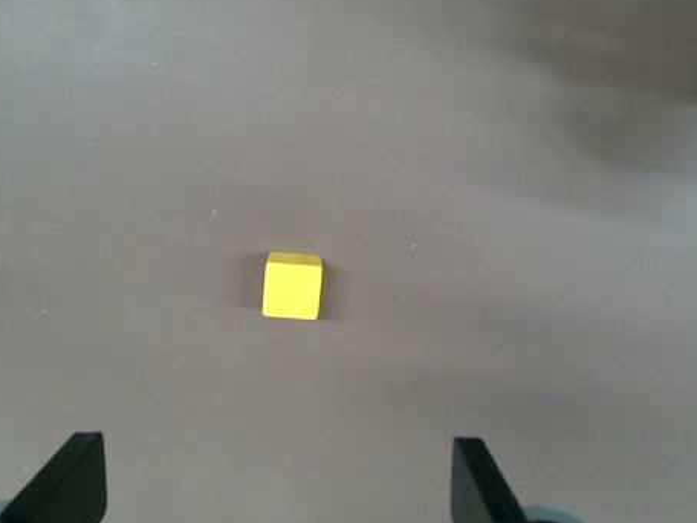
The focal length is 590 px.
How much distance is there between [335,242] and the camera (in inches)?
22.11

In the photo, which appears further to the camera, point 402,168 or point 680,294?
point 680,294

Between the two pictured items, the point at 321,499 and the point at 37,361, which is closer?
the point at 37,361

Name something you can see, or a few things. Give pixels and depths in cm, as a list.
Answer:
- block [291, 288]: 52.1 cm

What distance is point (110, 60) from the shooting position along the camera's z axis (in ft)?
1.695

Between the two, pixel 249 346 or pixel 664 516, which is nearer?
pixel 249 346

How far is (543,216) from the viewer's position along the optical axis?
0.564 metres

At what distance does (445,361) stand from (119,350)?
320mm

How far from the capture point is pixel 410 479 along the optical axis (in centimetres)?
61.6

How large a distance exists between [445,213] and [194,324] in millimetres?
263

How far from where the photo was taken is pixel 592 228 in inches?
22.38

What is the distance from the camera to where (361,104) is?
53.5 centimetres

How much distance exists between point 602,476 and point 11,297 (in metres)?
0.619

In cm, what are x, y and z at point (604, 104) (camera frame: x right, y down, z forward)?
(23.4, -14.4, 54.4)

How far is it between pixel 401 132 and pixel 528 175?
0.412 feet

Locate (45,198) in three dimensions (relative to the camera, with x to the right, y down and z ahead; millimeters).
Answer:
(-285, -60, 540)

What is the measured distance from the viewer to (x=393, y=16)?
520 mm

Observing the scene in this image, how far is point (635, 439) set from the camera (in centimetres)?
61.7
